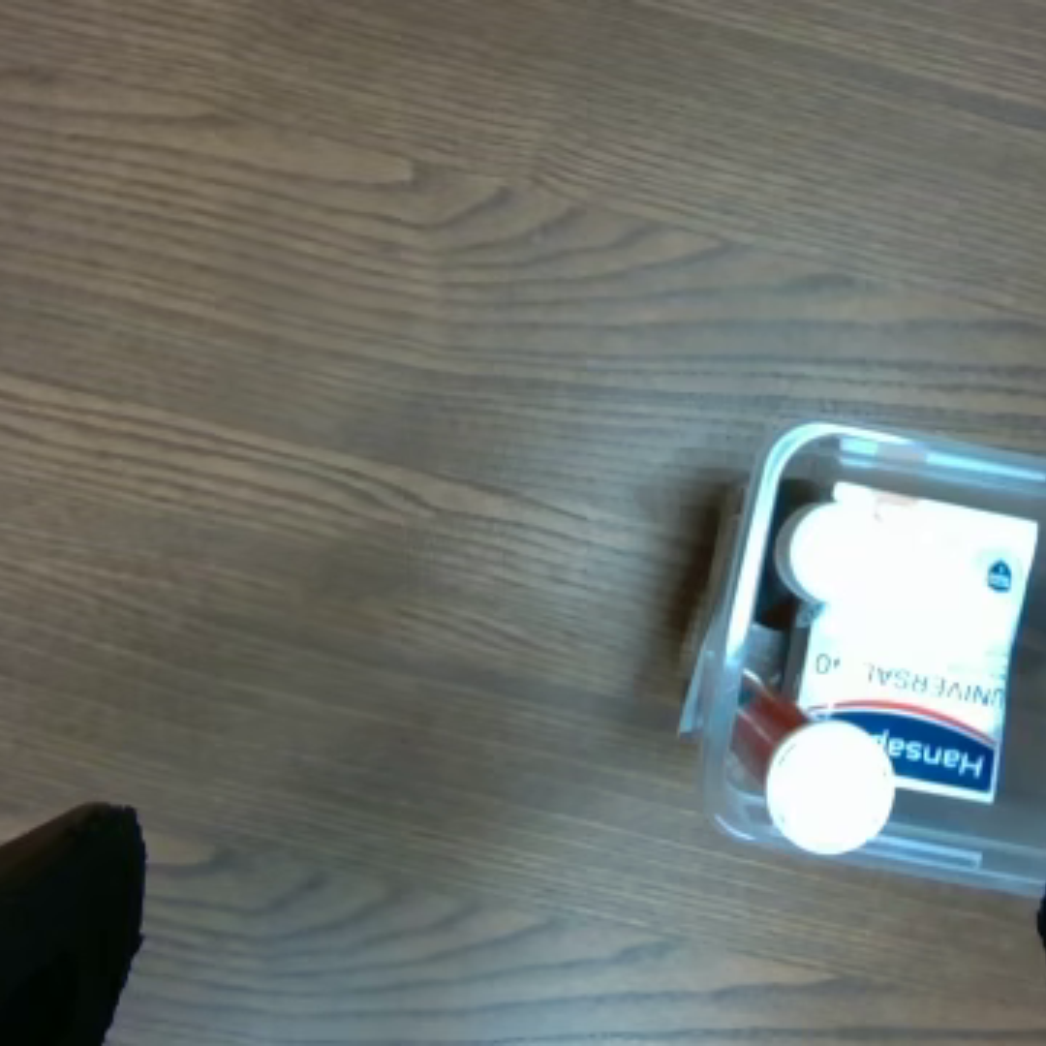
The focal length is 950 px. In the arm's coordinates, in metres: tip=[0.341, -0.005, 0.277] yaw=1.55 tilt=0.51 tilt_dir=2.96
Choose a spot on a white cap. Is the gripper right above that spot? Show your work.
White cap: pixel (829, 768)
Spot straight below the gripper: (525, 644)
Error right in the image ~ 0.075 m
Error up in the image ~ -0.021 m
Image right, in the arm's axes = (cos(yaw), sin(yaw)) = (cos(1.55), sin(1.55)) = (0.021, 1.000)
Image up, in the arm's axes = (-sin(yaw), cos(yaw)) = (-1.000, 0.021)
Move = error right * image right + error up * image up = 0.075 * (0.021, 1.000) + (-0.021) * (-1.000, 0.021) = (0.023, 0.075) m
New position = tip + move = (0.341, -0.005) + (0.023, 0.075) = (0.364, 0.070) m
Distance to move = sqrt(0.023**2 + 0.075**2) = 0.078 m
Lined up (within 0.02 m)? 0.078 >= 0.02, so no
